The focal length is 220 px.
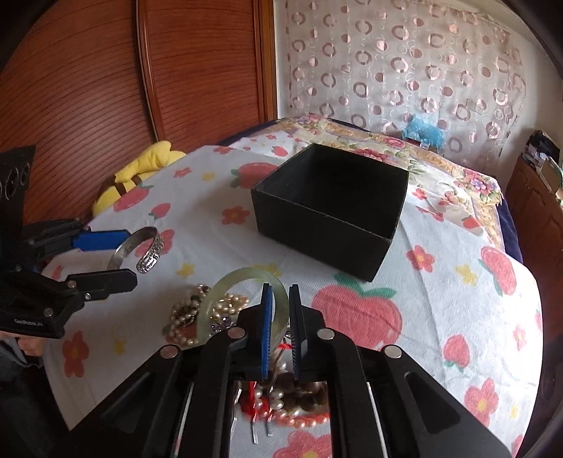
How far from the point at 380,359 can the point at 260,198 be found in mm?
159

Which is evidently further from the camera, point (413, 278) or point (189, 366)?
point (413, 278)

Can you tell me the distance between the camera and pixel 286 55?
1.59 meters

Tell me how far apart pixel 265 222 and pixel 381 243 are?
0.11 metres

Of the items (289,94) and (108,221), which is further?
(289,94)

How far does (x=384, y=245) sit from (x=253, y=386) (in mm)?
131

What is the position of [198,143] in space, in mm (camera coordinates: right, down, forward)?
(-399, -457, 936)

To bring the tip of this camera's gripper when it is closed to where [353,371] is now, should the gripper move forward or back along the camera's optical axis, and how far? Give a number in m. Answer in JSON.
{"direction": "back", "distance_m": 0.073}

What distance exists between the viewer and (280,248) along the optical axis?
0.22 m

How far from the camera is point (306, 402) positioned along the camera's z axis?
0.343 feet

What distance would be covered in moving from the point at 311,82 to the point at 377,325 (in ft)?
7.28

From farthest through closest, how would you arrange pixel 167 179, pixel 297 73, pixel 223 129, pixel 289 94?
1. pixel 289 94
2. pixel 297 73
3. pixel 223 129
4. pixel 167 179

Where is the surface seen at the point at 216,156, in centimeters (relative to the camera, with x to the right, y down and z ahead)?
(-12.3, -15.4, 38.1)

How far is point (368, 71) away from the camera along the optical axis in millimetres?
1345

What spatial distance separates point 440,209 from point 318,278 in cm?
71.1

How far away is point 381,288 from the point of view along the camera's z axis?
17.7 cm

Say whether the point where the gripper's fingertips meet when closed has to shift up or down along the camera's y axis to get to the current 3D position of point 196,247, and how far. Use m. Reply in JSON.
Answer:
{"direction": "up", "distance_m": 0.026}

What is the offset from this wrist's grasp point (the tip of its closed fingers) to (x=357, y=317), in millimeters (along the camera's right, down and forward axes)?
(61, 28, 31)

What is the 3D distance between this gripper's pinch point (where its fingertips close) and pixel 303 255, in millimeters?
84

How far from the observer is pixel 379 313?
0.525ft

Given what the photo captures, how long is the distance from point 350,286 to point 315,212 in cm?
7.3

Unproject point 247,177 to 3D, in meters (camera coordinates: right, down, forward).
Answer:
(-0.049, -0.091, 0.315)

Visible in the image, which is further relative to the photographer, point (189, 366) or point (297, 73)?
point (297, 73)

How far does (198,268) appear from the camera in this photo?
202 mm

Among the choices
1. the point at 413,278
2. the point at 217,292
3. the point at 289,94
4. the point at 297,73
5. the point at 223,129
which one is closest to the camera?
the point at 217,292

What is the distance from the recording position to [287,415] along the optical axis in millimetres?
103

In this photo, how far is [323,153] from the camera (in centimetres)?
25.7
